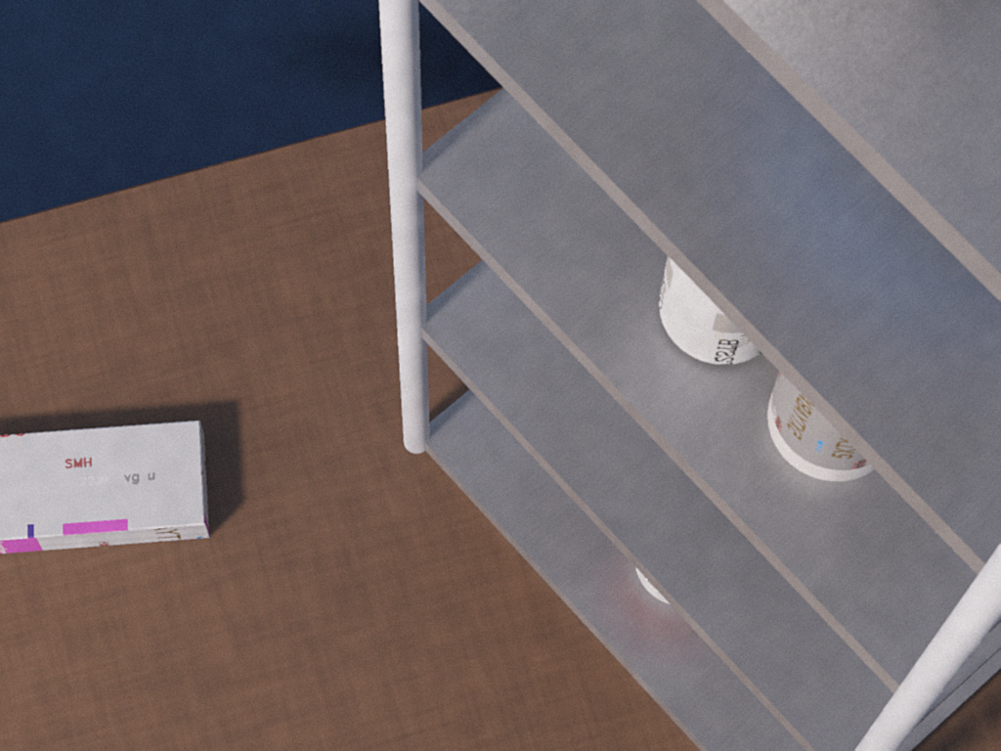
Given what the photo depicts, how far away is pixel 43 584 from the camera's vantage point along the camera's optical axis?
1.465 meters

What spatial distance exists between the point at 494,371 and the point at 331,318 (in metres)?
0.239

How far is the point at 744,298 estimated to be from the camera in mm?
926

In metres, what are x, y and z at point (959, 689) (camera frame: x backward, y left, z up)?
(-1.440, -0.249, -0.171)

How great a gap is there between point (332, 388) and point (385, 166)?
0.141 metres

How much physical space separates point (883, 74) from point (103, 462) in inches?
31.16

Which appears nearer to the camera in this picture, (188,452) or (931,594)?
(931,594)

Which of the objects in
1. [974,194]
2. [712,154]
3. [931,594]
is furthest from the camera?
[931,594]

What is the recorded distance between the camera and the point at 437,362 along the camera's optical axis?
4.964 feet

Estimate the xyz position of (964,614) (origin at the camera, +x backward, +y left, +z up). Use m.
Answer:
(-0.924, -0.162, -0.083)

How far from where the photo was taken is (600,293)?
112.2cm

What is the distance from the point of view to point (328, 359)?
1.513m

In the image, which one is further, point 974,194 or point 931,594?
point 931,594

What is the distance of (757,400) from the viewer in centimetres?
110.7

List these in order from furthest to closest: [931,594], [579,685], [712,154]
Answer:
1. [579,685]
2. [931,594]
3. [712,154]

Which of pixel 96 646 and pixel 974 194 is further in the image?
pixel 96 646

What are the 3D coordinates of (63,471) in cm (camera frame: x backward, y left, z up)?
(-145.9, 24.1, -5.3)

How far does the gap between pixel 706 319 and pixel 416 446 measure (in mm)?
442

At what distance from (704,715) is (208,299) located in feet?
1.215

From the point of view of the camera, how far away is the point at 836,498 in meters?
1.093

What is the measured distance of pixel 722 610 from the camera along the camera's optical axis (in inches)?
49.78

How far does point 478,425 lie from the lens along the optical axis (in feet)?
4.876

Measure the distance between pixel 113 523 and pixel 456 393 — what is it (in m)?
0.207
